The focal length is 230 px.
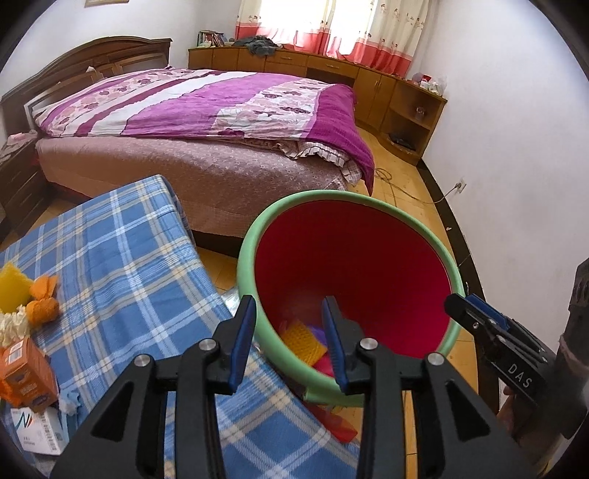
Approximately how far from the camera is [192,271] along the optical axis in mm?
212

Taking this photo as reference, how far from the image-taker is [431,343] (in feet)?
0.63

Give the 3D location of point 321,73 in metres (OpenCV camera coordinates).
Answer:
(0.361, -2.070, 2.167)

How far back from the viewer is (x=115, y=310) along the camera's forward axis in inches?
6.41

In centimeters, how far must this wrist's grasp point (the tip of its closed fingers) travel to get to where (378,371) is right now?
7.5

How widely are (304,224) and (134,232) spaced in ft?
0.72

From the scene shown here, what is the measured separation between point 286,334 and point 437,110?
90.08 inches

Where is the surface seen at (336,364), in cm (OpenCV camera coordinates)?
(1.7, 4.7, 7.8)

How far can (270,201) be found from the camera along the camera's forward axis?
614 mm

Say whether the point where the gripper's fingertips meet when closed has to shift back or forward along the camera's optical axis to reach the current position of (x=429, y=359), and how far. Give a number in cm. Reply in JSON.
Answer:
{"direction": "back", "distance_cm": 6.6}

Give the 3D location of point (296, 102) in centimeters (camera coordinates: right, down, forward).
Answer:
(2.1, -62.6, 86.7)

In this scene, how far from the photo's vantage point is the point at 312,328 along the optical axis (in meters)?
0.38

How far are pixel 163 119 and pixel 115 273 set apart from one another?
2.240 ft

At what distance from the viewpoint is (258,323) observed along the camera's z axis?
16.6cm

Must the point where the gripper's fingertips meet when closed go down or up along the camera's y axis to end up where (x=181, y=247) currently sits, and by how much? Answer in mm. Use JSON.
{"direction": "up", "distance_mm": 31}

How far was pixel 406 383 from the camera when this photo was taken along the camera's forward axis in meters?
0.06

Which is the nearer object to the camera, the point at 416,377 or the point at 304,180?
the point at 416,377

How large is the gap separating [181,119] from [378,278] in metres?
0.74

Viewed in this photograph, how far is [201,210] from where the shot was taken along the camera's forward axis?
26.73 inches

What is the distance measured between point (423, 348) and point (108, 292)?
343 mm

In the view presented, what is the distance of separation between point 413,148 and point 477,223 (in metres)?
1.37

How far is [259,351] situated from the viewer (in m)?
0.17

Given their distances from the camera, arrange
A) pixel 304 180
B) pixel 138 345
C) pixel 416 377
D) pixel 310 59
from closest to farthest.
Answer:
1. pixel 416 377
2. pixel 138 345
3. pixel 304 180
4. pixel 310 59

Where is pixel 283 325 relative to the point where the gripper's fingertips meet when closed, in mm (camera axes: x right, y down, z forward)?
(-14, 107, 243)

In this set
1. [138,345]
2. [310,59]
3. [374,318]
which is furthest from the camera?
[310,59]

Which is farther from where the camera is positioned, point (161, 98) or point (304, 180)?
point (161, 98)

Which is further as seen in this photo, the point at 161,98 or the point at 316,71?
the point at 316,71
